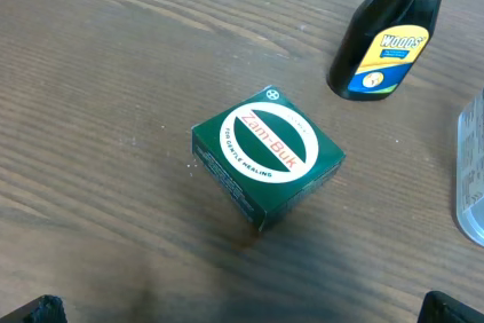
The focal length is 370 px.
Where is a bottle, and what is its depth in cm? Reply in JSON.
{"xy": [389, 32], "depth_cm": 22.2}
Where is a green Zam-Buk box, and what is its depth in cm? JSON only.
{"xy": [270, 157], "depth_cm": 20.4}
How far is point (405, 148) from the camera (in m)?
0.254
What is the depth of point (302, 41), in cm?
29.7
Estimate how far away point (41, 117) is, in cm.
23.0
